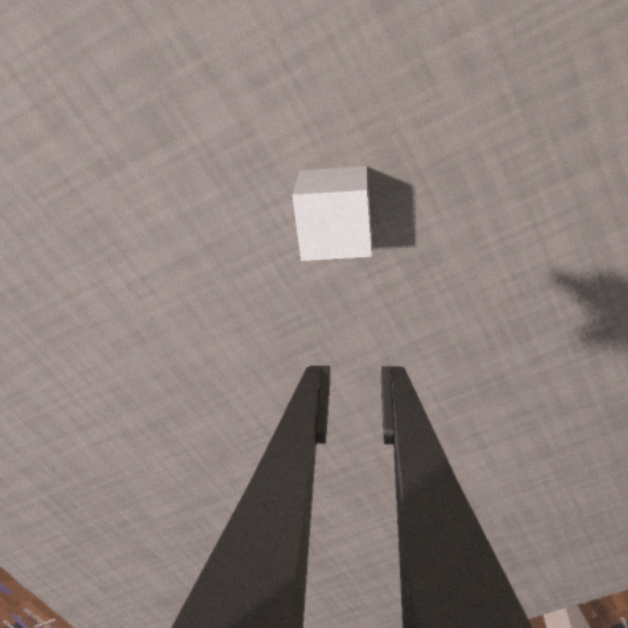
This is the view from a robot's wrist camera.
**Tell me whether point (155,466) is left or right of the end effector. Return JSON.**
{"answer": "left"}

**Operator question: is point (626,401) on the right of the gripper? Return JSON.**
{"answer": true}

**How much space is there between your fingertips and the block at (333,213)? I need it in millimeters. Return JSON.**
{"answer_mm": 105}

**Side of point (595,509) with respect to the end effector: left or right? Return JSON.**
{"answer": "right"}

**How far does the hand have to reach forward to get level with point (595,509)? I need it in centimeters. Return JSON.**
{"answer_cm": 13}

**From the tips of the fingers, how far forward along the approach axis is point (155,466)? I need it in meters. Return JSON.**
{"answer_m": 0.13}

